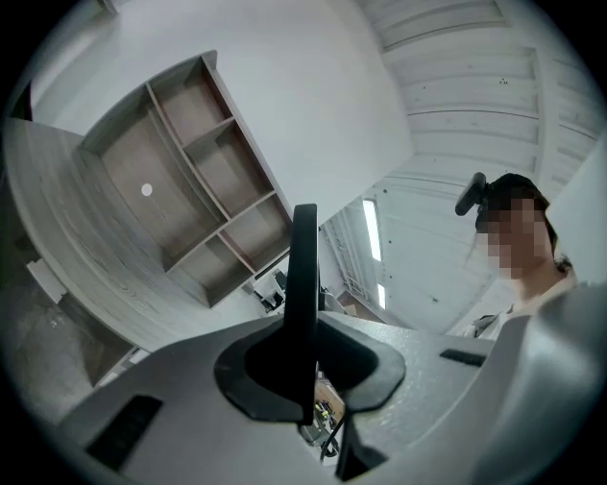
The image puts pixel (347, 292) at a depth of 4780 mm.
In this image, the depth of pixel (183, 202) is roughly 476 mm.
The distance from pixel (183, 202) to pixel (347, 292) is 5113 mm.
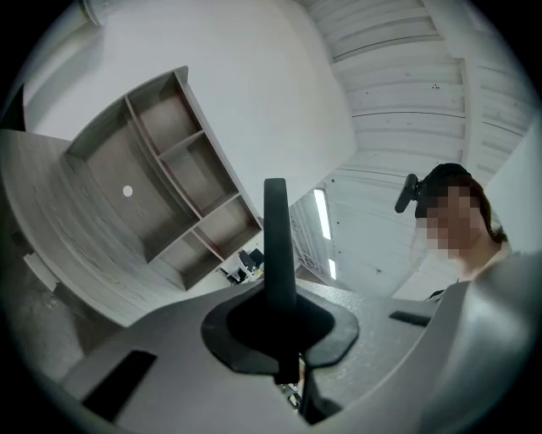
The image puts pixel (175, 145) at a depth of 367 mm.
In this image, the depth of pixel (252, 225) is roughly 769 mm.
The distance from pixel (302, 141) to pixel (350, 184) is 1409 mm.
